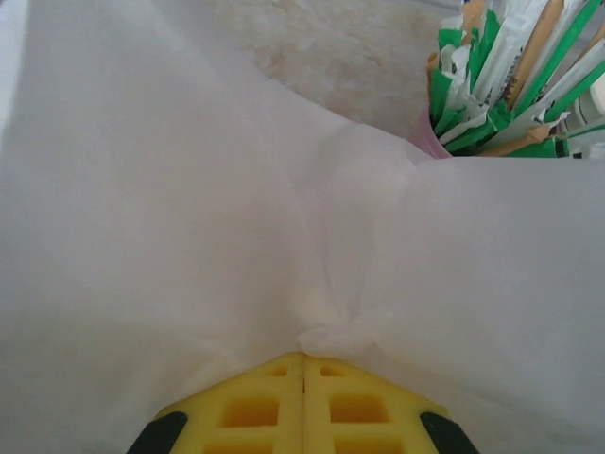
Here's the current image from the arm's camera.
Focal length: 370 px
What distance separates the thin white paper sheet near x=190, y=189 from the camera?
The depth is 106 millimetres.
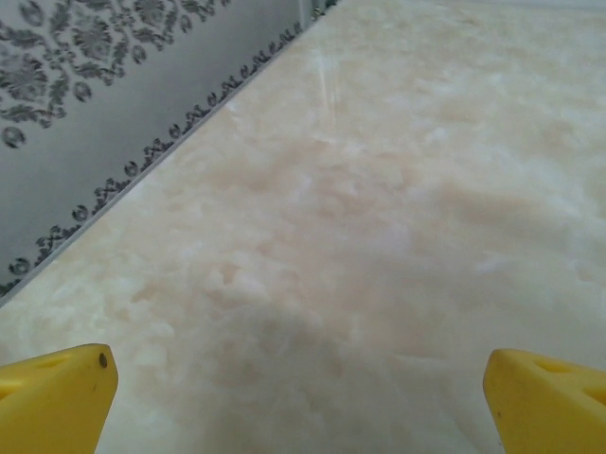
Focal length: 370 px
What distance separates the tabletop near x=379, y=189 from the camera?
The depth is 229 millimetres.
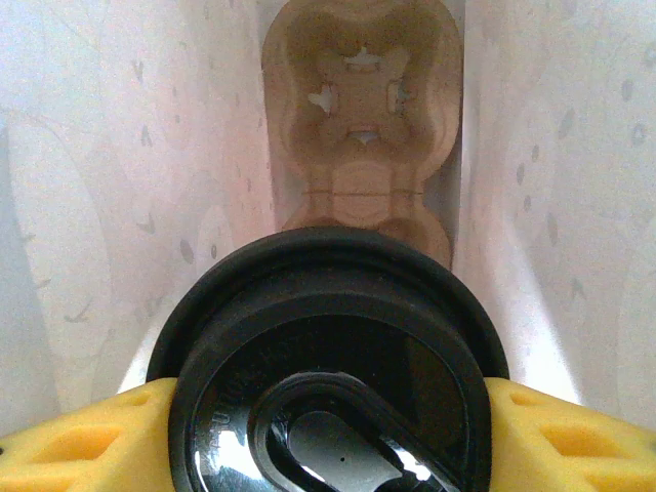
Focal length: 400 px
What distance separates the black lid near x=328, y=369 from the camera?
The depth is 81 millimetres.
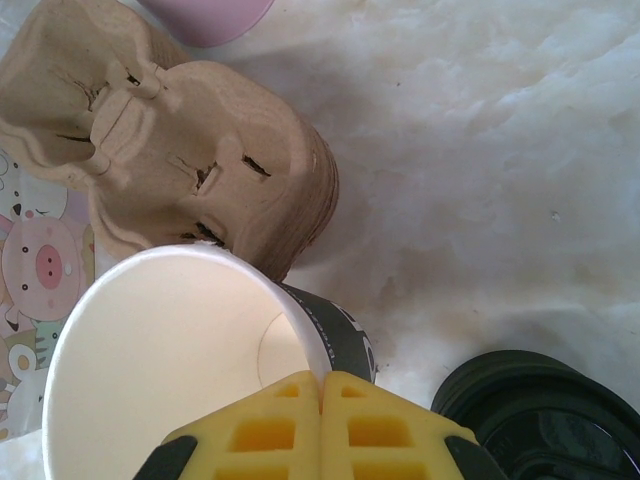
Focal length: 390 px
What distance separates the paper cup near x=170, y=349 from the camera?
The depth is 144 millimetres.
